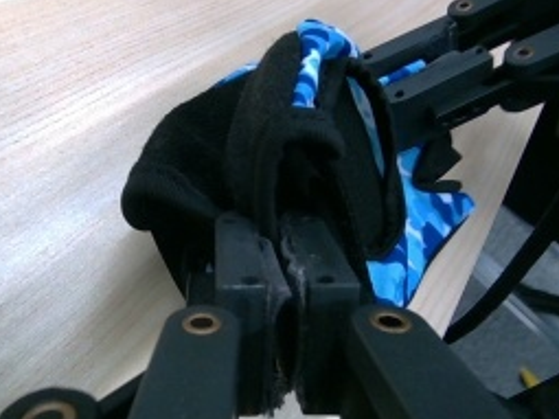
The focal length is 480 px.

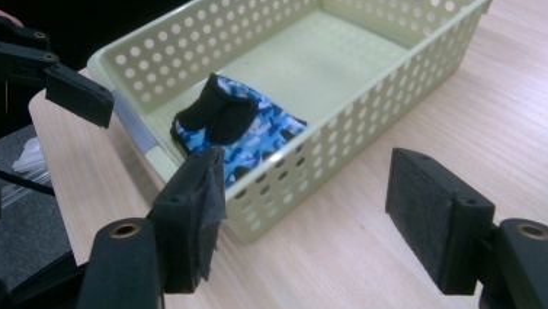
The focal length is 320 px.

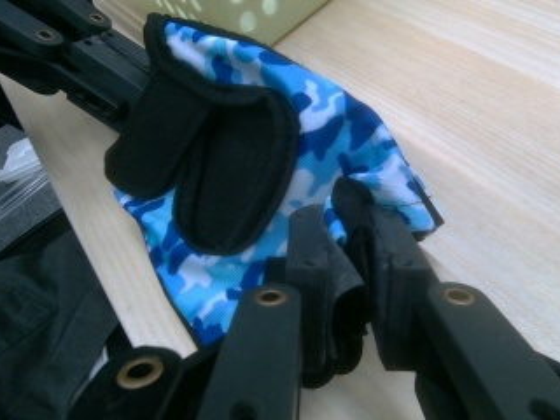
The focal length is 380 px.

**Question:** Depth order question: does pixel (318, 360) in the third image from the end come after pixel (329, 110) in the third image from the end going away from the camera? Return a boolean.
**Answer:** False

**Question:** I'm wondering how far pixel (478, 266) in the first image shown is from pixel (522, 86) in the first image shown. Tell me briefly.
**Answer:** Around 1.330 metres, point to point.

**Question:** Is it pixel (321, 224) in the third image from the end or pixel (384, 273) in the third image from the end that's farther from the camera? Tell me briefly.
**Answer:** Farther: pixel (384, 273) in the third image from the end

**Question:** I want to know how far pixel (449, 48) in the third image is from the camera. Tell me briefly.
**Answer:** Depth: 0.172 metres.

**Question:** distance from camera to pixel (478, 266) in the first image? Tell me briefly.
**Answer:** Its depth is about 1.374 metres.

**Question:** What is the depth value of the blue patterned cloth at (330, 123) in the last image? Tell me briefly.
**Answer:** Close to 0.104 metres.

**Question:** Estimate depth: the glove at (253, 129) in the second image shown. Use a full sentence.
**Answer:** The glove at (253, 129) in the second image shown sits about 0.265 metres away.

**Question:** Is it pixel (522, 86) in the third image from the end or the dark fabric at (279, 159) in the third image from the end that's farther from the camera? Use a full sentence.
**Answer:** Pixel (522, 86) in the third image from the end is the more distant one.

